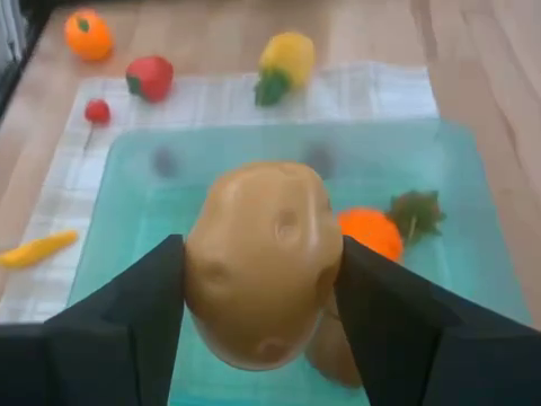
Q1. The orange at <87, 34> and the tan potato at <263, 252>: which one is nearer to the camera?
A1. The tan potato.

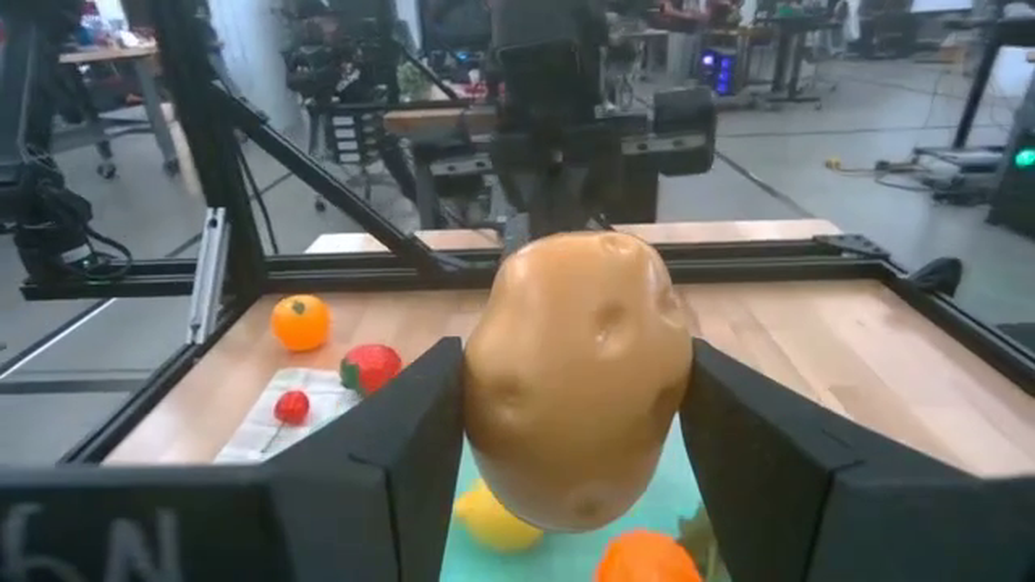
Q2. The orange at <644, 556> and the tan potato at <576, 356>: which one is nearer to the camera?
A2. The tan potato.

